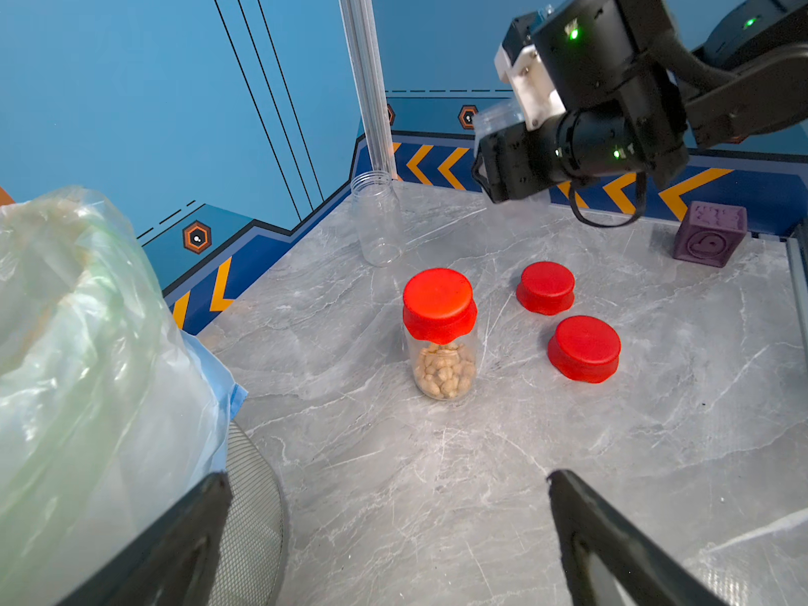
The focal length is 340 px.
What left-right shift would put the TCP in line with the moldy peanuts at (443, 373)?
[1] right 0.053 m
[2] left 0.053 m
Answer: 1
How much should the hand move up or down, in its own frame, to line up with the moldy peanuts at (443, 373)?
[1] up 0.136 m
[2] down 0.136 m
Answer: 2
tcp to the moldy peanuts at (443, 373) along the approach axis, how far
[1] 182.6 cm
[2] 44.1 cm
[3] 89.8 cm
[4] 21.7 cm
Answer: 4
